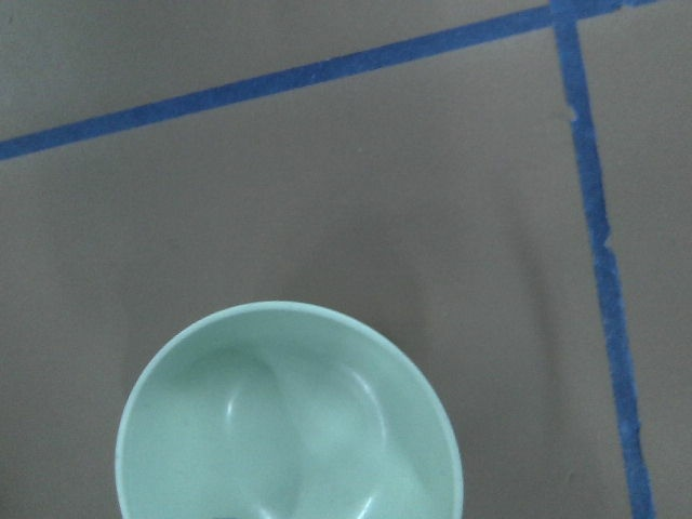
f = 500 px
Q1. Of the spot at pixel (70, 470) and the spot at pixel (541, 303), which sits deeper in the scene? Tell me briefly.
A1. The spot at pixel (70, 470) is the farther one.

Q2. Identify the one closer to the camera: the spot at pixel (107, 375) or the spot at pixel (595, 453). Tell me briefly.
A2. The spot at pixel (595, 453) is closer to the camera.

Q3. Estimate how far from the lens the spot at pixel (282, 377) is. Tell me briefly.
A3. The spot at pixel (282, 377) sits about 23.7 centimeters away.

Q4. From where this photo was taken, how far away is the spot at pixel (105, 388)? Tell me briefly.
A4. I'd say 26.0 centimeters.

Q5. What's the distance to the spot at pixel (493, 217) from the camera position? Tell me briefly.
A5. Looks like 22.8 centimeters.

